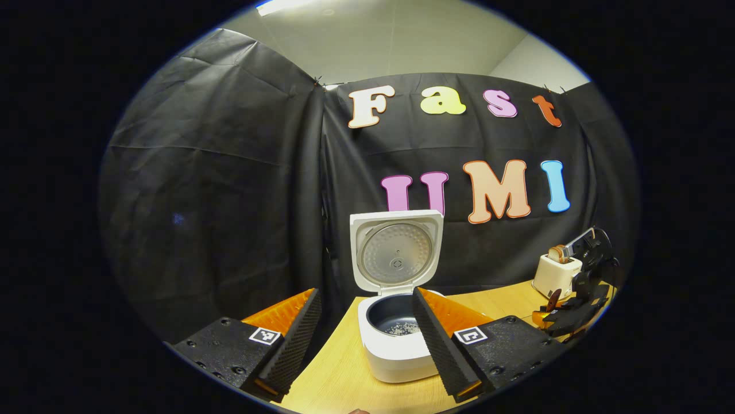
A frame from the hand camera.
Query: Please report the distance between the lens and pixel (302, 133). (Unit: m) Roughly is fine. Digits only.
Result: 0.77
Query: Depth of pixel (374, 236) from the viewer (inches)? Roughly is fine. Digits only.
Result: 17
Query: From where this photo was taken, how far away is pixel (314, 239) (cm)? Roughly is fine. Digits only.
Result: 76
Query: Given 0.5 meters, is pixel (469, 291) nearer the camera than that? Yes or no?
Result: No
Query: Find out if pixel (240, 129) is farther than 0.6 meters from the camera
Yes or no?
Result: No
